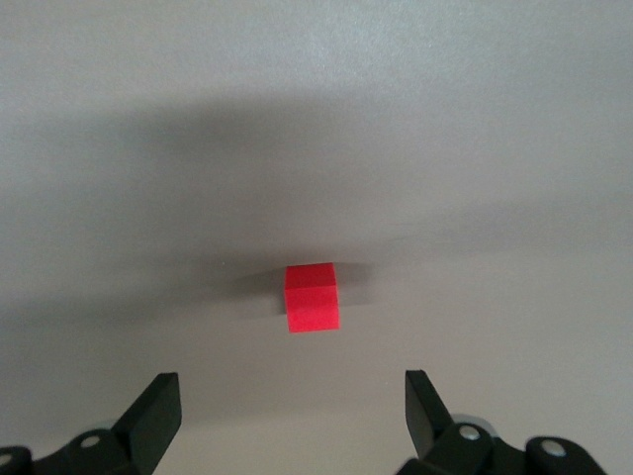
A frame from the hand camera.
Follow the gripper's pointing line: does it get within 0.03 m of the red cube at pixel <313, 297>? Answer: yes
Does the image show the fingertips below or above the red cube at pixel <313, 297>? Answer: Below.
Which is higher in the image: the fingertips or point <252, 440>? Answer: The fingertips.
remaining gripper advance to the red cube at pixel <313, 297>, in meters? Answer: 0.091 m forward.
